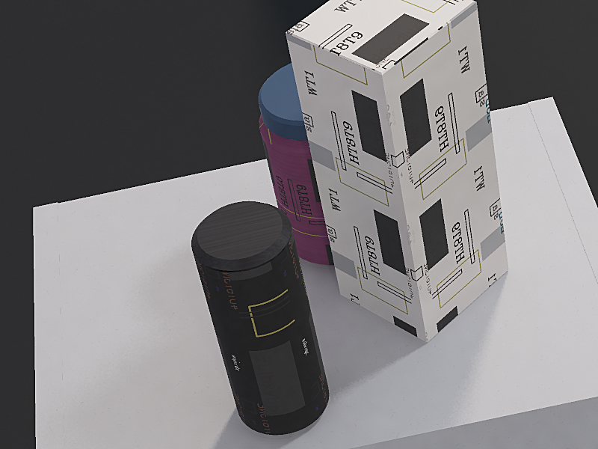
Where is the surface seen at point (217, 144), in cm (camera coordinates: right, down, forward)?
(-16.7, -16.2, 348.6)

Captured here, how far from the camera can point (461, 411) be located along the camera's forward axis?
0.95 m

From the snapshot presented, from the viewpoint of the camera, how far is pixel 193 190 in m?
1.13

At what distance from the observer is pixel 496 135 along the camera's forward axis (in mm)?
1120

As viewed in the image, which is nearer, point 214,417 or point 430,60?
point 430,60

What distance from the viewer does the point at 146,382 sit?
1.00 metres

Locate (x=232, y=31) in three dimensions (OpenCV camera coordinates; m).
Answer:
(-0.148, -0.427, 3.783)

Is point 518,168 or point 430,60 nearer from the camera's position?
point 430,60

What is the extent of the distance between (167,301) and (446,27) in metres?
0.27

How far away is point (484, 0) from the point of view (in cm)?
370.9

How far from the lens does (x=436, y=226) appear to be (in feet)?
3.12

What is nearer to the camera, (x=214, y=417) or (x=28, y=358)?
(x=214, y=417)

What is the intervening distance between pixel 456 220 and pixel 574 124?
243.1 cm

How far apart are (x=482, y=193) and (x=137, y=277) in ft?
0.77

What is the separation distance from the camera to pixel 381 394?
38.03 inches

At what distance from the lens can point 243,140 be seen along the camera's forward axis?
137.13 inches

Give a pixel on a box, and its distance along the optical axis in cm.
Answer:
[403,154], 90.2 cm

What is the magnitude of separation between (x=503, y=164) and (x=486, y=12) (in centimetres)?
262.4
